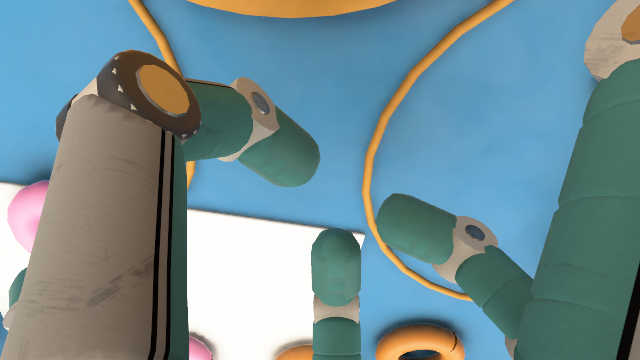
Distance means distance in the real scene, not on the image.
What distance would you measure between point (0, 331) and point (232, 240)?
20.6cm

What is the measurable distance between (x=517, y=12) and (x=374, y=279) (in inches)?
6.16

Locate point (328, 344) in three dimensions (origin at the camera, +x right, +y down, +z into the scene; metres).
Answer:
(0.003, 0.058, 0.140)

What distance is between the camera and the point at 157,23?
15.0cm

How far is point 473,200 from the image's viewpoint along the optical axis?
198mm

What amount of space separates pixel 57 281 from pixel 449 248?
0.11 metres

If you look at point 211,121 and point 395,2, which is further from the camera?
point 395,2

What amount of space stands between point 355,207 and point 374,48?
8.1 cm

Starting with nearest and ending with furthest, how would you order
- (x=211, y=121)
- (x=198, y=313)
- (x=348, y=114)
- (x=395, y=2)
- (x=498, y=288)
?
(x=211, y=121) < (x=498, y=288) < (x=395, y=2) < (x=348, y=114) < (x=198, y=313)

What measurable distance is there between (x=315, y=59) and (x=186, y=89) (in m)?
0.09

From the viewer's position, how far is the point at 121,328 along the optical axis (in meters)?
0.04

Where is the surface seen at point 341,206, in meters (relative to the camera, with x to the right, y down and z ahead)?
(0.011, 0.013, 0.203)

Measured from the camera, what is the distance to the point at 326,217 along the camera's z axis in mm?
208

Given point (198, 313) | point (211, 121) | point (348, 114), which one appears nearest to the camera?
point (211, 121)

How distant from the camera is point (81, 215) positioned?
50 mm

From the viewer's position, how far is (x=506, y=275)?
0.12m

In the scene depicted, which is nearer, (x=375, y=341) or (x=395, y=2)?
(x=395, y=2)

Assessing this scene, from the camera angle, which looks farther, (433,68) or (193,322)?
(193,322)

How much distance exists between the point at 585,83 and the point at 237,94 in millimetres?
143

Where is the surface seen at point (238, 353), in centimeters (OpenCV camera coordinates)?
(-5.9, 12.5, 28.8)

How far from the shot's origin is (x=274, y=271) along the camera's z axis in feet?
0.76

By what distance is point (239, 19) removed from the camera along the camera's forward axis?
0.15 m

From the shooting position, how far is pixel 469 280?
12.1 cm
